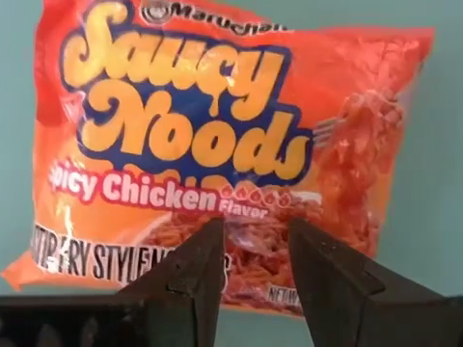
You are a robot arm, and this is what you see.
In camera terms, does the TCP go up or down to point at the orange-red Maruchan noodle packet near (218, 114)? Answer in a sentence.
Per the wrist feed, pointing the jaws at the orange-red Maruchan noodle packet near (218, 114) needs a move up.
For alignment with the orange-red Maruchan noodle packet near (218, 114), what lateral step should the arm take? In centimetres, please. Answer in a sentence.
The sideways correction needed to align the end effector with the orange-red Maruchan noodle packet near (218, 114) is 1.3 centimetres to the left.
